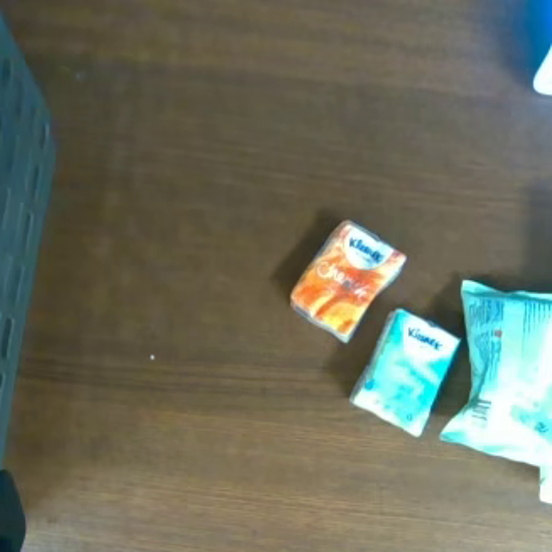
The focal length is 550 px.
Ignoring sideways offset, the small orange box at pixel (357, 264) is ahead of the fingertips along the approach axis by 29.8 centimeters.
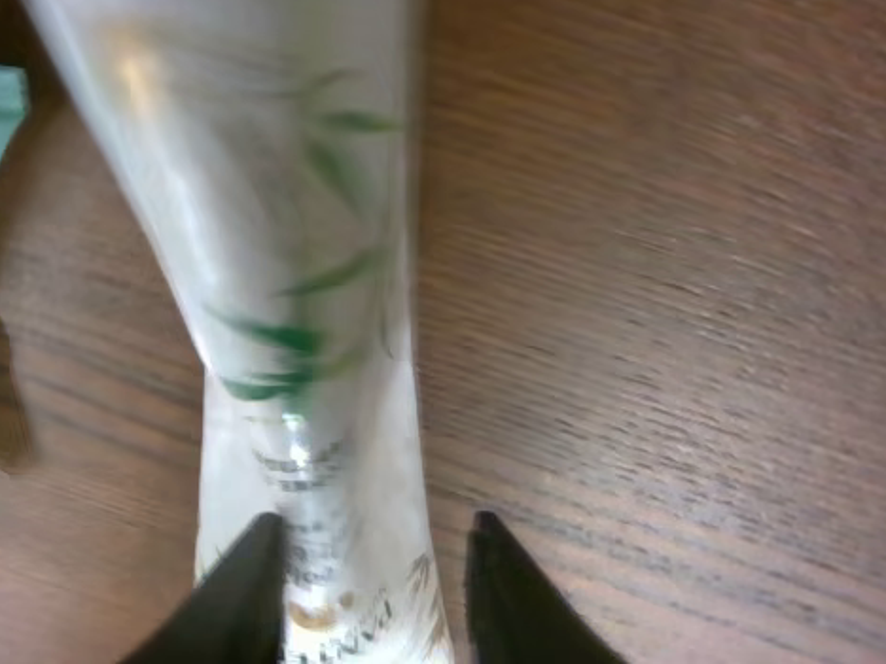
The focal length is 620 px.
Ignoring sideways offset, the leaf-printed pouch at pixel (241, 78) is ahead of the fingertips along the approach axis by 3.1 centimeters.
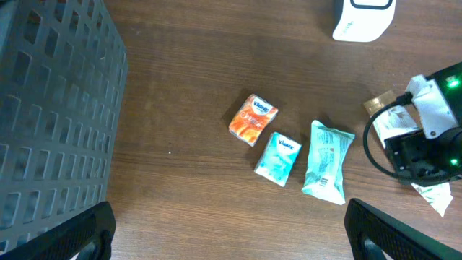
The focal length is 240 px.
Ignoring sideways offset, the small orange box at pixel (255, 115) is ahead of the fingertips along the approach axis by 29.6 centimeters.
